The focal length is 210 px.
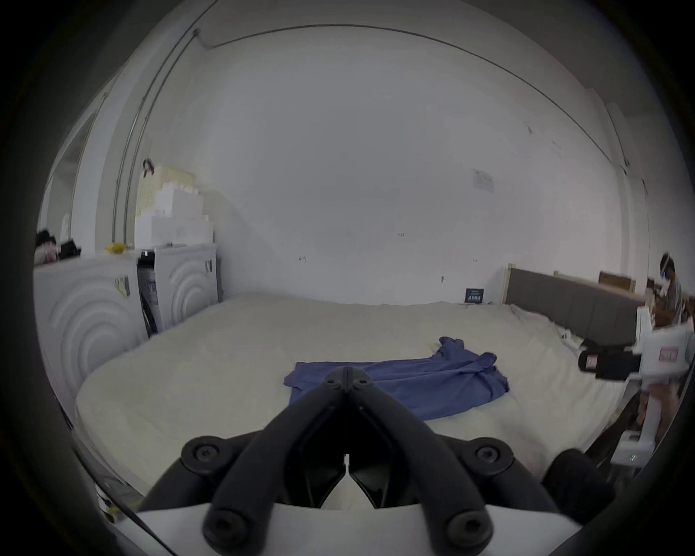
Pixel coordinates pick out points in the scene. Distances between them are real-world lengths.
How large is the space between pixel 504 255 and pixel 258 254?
1.895 m

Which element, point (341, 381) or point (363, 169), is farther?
point (363, 169)

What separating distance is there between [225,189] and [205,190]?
0.632 feet

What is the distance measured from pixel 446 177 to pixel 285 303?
1.399 m

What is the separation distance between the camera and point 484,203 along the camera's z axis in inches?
51.14

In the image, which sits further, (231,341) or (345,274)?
(345,274)

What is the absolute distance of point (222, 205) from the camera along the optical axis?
1268 mm

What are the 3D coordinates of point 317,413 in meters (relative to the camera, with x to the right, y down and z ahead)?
(-0.012, 0.052, 0.068)

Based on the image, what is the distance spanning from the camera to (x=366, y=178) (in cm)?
126.4

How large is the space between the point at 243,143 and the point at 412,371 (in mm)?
1735

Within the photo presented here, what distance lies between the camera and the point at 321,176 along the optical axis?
1255 millimetres

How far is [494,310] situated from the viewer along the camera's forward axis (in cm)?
115.3

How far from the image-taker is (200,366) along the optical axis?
0.472m

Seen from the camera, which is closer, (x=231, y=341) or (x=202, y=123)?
(x=231, y=341)

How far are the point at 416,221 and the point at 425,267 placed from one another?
328 mm

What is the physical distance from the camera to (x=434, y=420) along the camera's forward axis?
1.229 ft

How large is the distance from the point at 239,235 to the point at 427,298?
1.413 meters

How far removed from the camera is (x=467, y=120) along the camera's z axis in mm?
1173

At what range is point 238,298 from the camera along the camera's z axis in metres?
1.144

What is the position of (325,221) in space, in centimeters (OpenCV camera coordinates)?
(-14.4, -37.6, 130.7)

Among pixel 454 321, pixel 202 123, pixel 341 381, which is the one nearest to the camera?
pixel 341 381

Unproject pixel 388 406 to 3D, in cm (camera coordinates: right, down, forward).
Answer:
(1.7, 5.2, 7.2)

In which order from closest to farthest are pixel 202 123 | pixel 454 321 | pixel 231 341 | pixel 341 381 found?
pixel 341 381 → pixel 231 341 → pixel 454 321 → pixel 202 123
